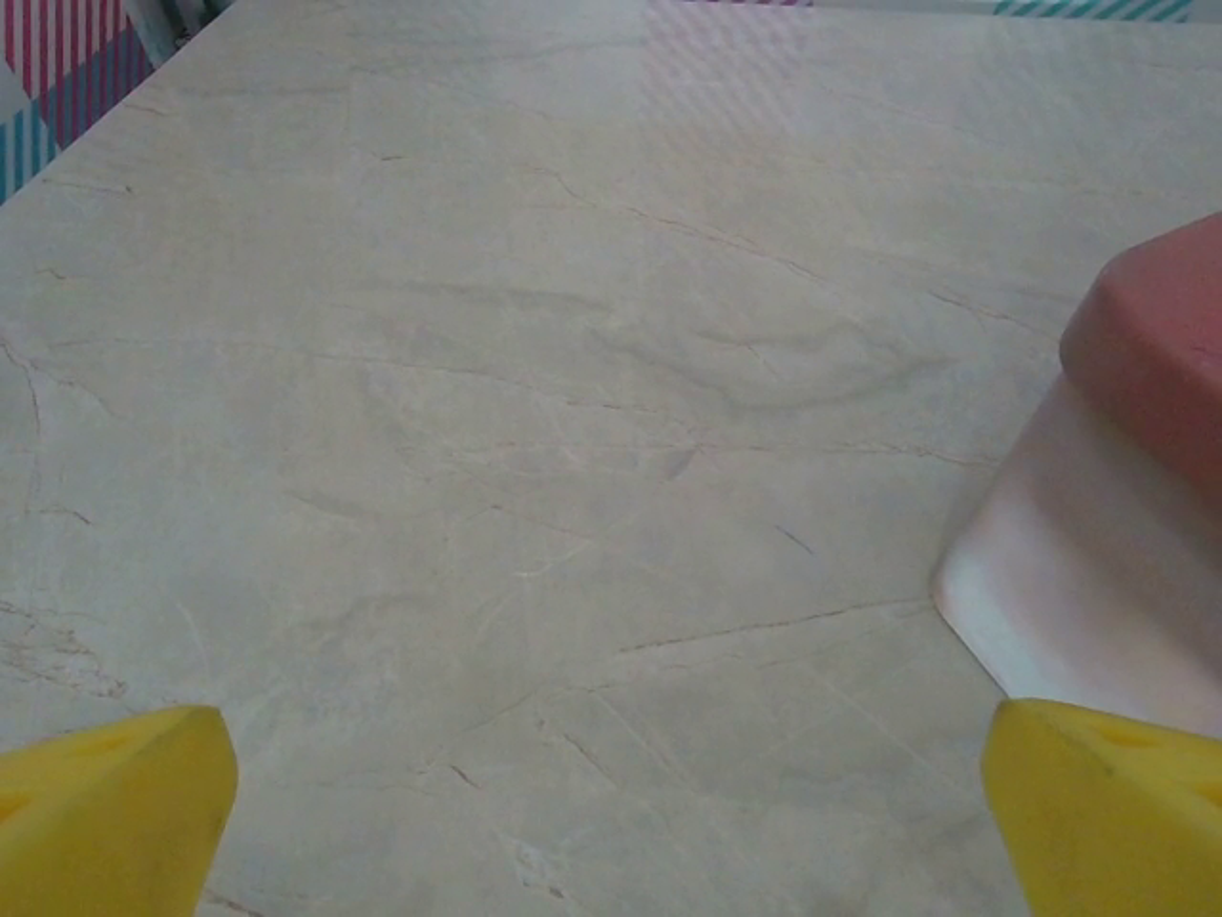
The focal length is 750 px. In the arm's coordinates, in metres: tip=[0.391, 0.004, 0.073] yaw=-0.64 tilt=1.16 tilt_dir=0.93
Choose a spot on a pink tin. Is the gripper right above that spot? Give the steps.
Pink tin: at (1129, 497)
Spot straight below the gripper: (605, 856)
Gap right in the picture: about 0.075 m
Gap up in the picture: about 0.031 m
Picture right, in the arm's axes = (cos(yaw), sin(yaw)) = (cos(-0.64), sin(-0.64)) = (0.802, -0.597)
Picture up, in the arm's axes = (-sin(yaw), cos(yaw)) = (0.597, 0.802)
Move = gap right * picture right + gap up * picture up = 0.075 * (0.802, -0.597) + 0.031 * (0.597, 0.802) = (0.079, -0.020) m
Target = tip + move = (0.391, 0.004) + (0.079, -0.020) = (0.470, -0.016) m
Distance to move = sqrt(0.079^2 + (-0.020)^2) = 0.081 m
Lined up (within 0.02 m)? 0.081 >= 0.02, so no
